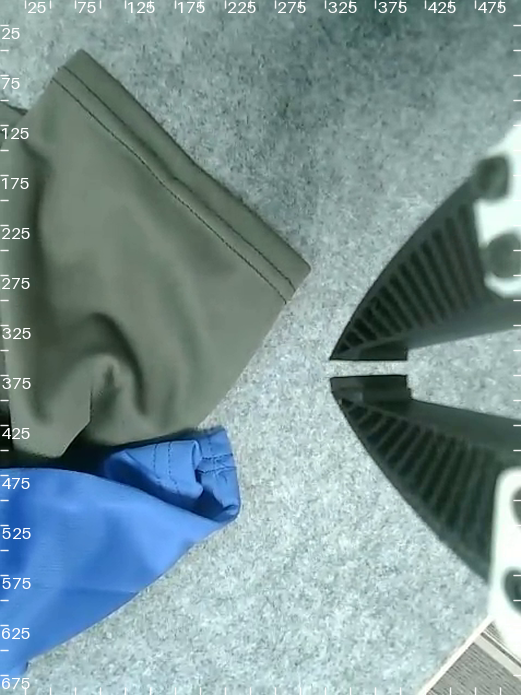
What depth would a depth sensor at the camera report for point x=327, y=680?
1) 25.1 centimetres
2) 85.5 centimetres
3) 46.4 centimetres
1)
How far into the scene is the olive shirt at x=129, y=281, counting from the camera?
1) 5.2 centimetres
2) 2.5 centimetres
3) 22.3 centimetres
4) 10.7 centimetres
3)
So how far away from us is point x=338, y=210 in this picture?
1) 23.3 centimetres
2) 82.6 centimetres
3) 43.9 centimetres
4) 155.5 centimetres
1)
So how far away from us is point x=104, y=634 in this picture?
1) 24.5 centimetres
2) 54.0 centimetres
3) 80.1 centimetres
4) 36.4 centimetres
1)
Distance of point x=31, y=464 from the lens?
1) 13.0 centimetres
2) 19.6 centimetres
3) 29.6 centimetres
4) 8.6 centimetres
2)
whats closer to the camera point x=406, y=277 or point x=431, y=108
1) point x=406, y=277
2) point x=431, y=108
1)
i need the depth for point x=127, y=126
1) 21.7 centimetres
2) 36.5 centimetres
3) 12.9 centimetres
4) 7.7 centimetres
1)
